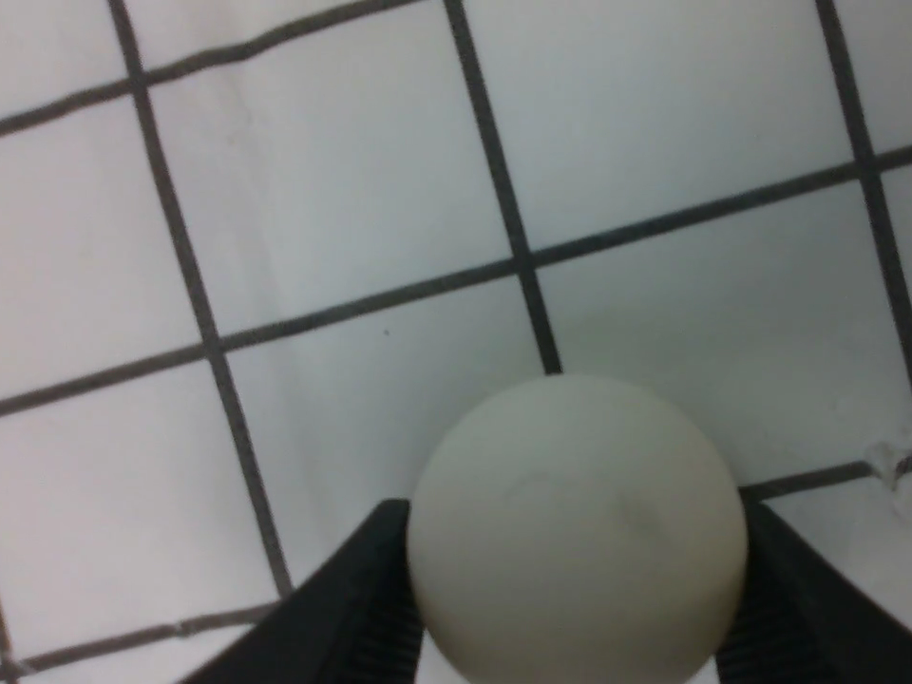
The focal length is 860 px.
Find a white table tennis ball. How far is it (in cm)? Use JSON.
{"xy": [576, 538], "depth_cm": 9.2}
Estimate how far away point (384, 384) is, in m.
0.122
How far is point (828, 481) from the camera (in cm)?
11.7
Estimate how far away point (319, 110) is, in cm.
11.9
